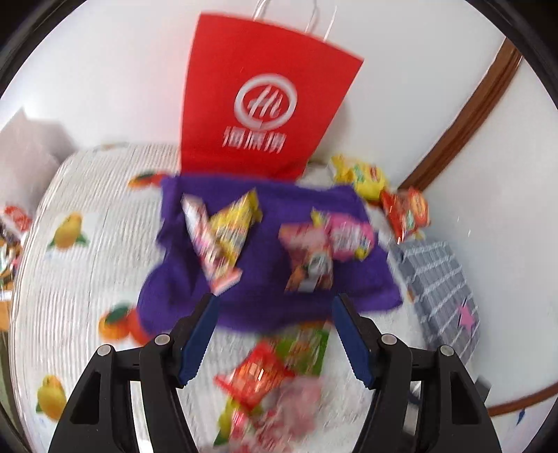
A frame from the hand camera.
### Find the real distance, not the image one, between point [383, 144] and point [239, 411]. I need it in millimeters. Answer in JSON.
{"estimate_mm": 632}

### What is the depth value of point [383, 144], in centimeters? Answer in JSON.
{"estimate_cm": 48.3}

